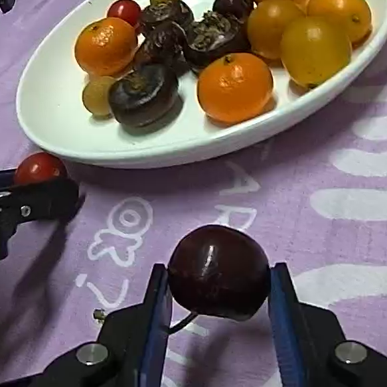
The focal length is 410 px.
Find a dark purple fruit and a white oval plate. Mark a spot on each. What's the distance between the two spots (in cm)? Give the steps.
Dark purple fruit: at (218, 279), depth ≈ 10.9 cm
White oval plate: at (42, 119), depth ≈ 23.9 cm
Difference in the image plane ≈ 12.9 cm
Depth difference = 23.9 − 10.9 = 13.0 cm
Straight-line distance = √(difference in the image plane² + depth difference²) = √(12.9² + 13.0²) = 18.3 cm
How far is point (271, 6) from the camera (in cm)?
21.2
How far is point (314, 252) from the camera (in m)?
0.157
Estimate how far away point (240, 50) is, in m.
0.229
